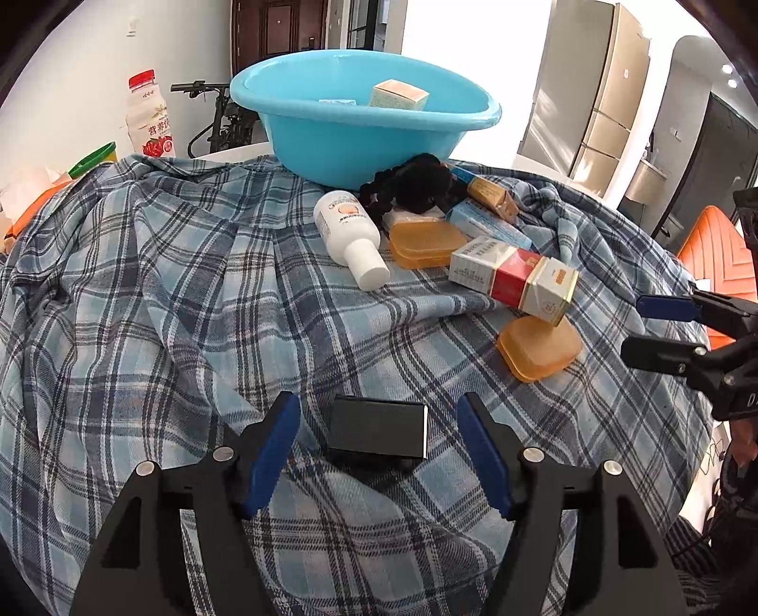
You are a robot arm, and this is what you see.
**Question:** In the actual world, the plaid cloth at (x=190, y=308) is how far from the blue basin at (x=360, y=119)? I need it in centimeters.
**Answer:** 17.9 centimeters

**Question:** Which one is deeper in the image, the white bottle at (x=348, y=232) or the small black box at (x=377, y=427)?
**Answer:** the white bottle

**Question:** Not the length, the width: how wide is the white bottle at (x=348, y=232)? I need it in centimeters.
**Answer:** 3.9 centimeters

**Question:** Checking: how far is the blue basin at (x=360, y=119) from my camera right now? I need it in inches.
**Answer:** 6.8 inches

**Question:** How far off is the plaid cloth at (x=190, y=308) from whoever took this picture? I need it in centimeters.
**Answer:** 17.0 centimeters

